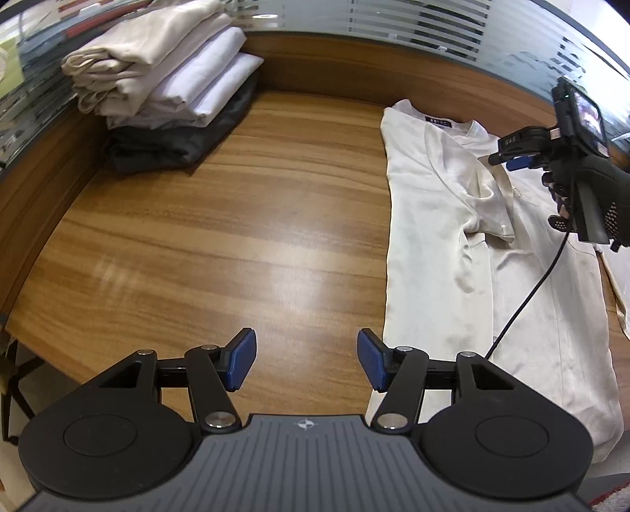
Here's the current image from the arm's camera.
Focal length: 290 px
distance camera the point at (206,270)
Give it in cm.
30.0 cm

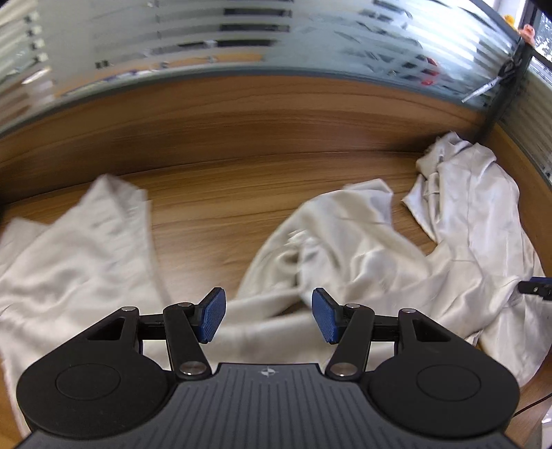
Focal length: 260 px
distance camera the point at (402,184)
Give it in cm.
37.4 cm

